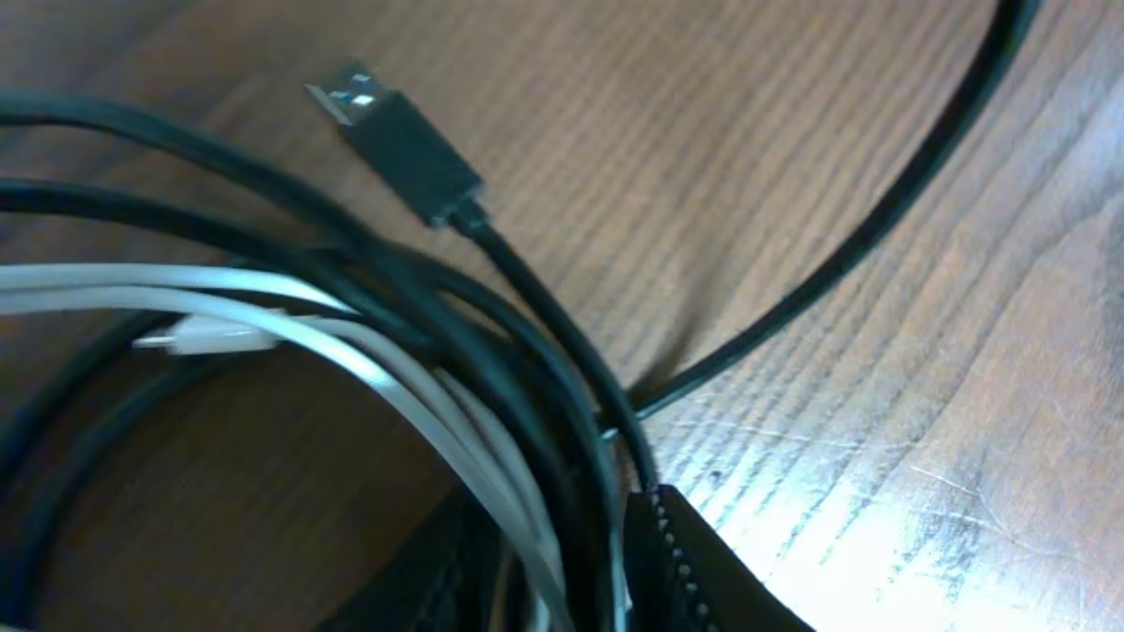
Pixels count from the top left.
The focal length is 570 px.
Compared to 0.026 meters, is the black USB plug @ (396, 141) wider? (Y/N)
N

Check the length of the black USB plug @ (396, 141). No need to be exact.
0.04 meters

